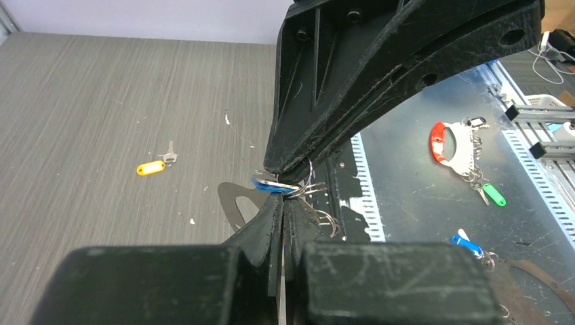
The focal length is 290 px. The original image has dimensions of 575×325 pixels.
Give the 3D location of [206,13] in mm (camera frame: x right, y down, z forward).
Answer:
(-205, -384, 739)

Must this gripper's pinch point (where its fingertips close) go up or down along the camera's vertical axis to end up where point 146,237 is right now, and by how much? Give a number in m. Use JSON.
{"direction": "down", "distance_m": 0.097}

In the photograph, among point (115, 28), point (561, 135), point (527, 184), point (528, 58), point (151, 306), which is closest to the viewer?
point (151, 306)

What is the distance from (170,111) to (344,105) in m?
0.572

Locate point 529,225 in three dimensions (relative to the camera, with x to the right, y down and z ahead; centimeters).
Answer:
(43.9, 11.1, 52.5)

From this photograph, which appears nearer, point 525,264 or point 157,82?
point 525,264

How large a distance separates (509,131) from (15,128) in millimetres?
1037

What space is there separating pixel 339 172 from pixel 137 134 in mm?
401

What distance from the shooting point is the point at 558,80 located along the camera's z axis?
224.0cm

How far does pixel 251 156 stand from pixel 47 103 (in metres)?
0.445

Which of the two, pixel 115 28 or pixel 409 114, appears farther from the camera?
pixel 115 28

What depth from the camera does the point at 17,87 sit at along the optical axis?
0.620 meters

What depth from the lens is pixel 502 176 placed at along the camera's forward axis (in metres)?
0.586

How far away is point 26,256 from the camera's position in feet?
1.400

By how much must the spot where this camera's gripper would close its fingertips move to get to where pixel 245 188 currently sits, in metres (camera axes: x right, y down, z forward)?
(-0.071, 0.025, 0.369)

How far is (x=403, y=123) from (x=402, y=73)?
0.575 m

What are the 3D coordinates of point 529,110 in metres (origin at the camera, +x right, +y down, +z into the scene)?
(0.570, -0.128, 0.682)

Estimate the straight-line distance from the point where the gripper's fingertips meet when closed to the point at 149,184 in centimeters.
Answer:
43.6

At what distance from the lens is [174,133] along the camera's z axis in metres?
0.583

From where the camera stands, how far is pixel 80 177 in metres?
0.510

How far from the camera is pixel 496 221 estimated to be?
0.524m

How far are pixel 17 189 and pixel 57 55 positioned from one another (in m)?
0.379

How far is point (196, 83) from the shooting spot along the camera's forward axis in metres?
0.675

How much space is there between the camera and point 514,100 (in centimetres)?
72.2

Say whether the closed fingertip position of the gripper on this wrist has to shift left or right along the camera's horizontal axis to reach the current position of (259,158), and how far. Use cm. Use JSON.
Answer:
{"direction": "left", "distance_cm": 5.1}

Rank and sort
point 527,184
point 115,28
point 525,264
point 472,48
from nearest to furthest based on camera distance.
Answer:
point 472,48, point 525,264, point 527,184, point 115,28

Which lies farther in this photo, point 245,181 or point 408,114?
point 408,114
